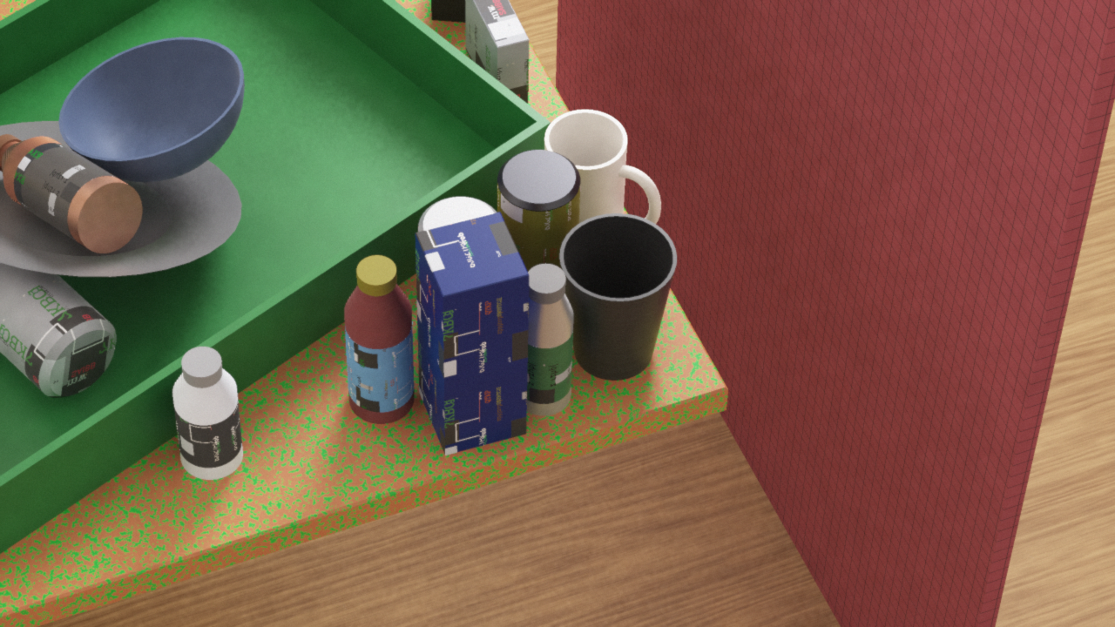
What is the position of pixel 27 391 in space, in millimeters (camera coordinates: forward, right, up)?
(2403, -420, -62)

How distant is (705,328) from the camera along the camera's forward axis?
3376mm

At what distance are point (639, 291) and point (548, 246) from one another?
8.3 cm

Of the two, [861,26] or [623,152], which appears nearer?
[623,152]

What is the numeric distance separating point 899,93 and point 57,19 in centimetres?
73.5

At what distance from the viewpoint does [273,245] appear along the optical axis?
98.77 inches

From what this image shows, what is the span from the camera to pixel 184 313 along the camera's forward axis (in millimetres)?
2459

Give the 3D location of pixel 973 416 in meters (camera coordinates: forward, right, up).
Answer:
(2.716, 0.372, -0.092)

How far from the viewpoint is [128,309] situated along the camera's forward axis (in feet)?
8.07

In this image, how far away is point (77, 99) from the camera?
249.5cm

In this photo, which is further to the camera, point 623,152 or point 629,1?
point 629,1

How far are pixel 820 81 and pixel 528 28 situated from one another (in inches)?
40.15

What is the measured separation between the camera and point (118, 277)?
2.48 metres

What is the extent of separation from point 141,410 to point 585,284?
1.209 feet

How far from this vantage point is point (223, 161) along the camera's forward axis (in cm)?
256.9

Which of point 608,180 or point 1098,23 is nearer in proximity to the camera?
point 1098,23

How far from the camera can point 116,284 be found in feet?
8.13
